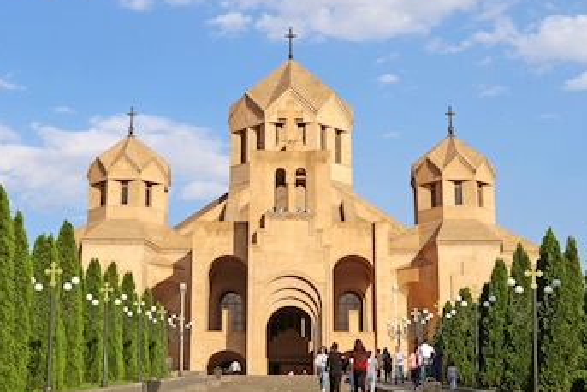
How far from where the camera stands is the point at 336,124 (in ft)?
181

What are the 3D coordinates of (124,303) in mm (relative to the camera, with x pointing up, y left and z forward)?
(-4473, 7031, 39622)

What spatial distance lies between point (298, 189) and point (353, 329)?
8651 mm

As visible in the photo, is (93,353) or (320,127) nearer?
(93,353)

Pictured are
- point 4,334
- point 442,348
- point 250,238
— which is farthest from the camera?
point 250,238

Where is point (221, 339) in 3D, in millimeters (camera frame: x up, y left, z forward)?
(-7254, 3638, 48479)

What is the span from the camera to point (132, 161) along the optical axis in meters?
53.8

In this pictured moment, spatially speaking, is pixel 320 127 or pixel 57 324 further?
pixel 320 127

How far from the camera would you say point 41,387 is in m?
25.6

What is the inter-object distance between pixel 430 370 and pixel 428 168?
24.9 meters

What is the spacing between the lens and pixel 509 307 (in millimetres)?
29276

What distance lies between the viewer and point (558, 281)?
2433 centimetres

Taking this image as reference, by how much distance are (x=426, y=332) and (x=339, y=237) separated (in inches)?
279

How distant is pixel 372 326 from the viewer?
50.0 metres

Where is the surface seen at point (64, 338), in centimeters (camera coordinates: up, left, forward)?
(-409, 660, 2746)

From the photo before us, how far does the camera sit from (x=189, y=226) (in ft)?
188

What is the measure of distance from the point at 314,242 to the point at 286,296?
3.11 meters

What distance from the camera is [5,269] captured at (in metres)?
22.0

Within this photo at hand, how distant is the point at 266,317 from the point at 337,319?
10467mm

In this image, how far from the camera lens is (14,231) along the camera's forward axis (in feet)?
77.2

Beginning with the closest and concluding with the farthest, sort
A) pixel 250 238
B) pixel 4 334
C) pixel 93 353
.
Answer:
pixel 4 334 < pixel 93 353 < pixel 250 238

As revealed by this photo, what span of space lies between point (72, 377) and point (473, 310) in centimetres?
1519

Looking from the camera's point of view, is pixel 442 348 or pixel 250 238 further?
pixel 250 238
